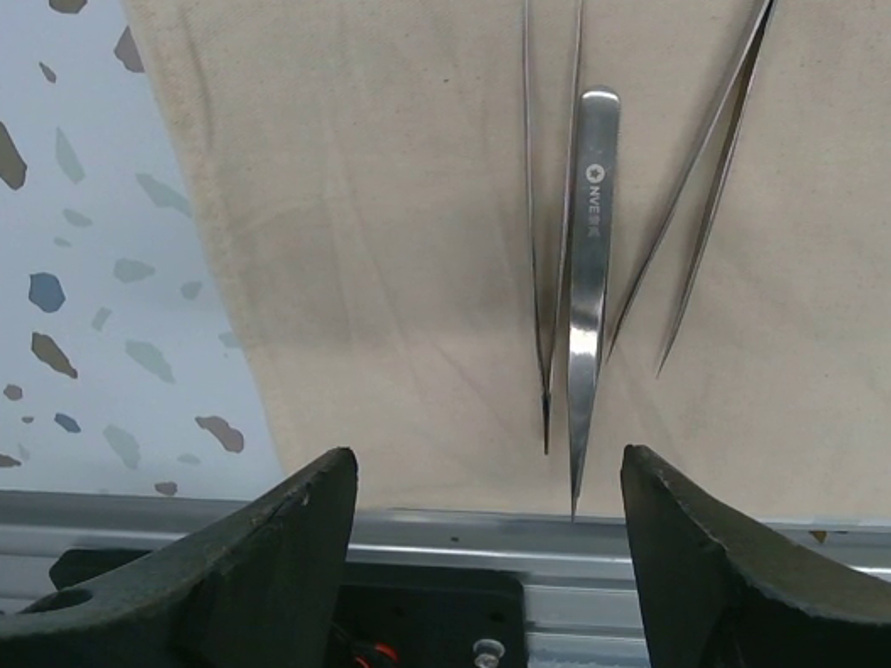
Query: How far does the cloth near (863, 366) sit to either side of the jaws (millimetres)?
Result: 107 millimetres right
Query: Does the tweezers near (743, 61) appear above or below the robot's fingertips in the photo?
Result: above
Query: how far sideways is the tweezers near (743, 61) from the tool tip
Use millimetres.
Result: 60 millimetres right
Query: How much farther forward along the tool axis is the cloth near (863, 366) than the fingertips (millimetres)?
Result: ~42 millimetres
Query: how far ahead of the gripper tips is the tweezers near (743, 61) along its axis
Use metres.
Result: ~0.071 metres
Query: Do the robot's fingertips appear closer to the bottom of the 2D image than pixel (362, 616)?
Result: no
